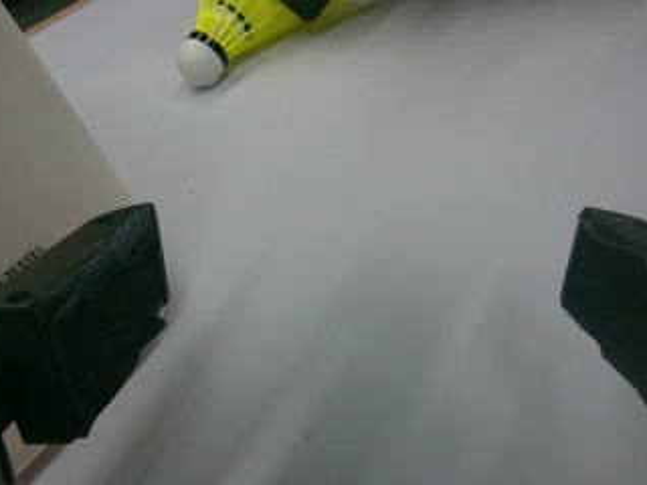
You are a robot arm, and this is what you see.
distance camera the surface at (57, 172) 120 mm.
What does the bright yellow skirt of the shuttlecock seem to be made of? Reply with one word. Plastic
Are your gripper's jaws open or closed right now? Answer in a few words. Open, with nothing between them
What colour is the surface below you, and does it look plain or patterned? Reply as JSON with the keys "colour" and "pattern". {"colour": "white", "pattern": "plain"}
